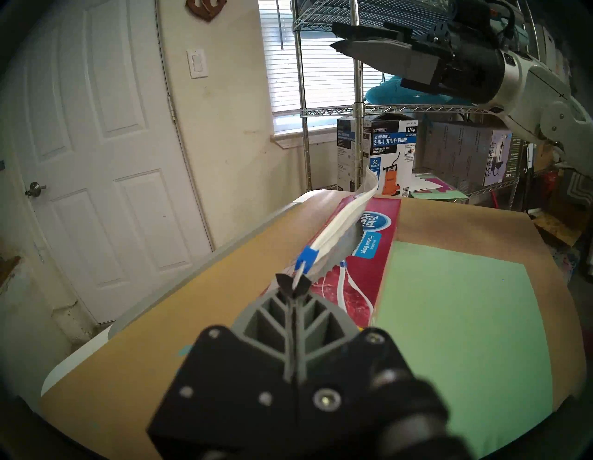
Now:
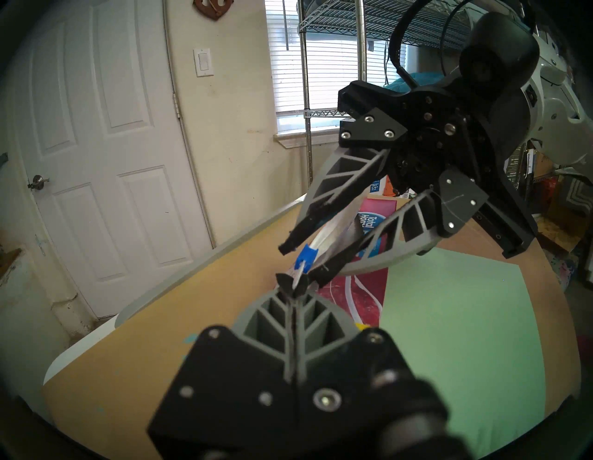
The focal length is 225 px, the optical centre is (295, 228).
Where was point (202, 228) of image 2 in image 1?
[200, 231]
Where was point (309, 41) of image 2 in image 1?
[303, 39]
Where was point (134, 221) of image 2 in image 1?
[131, 226]
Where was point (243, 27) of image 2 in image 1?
[236, 27]
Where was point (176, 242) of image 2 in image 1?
[174, 245]
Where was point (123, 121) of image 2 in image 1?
[118, 126]
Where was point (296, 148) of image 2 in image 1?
[293, 148]
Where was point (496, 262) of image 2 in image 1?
[500, 261]
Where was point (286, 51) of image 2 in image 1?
[281, 50]
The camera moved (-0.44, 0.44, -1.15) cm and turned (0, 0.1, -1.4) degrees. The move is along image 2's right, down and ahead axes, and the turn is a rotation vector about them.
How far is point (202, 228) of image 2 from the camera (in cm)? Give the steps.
In image 1: (200, 231)
Lens distortion: small
Corrected for the turn = (200, 231) rotated by (0, -0.1, 1.4) degrees = (199, 229)
Shift in x = 199 - 202 = -3 px, too small to triangulate
Depth ≈ 114.8 cm
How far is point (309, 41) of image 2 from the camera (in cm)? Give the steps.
In image 1: (303, 39)
Lens distortion: too large to triangulate
Depth ≈ 96.1 cm
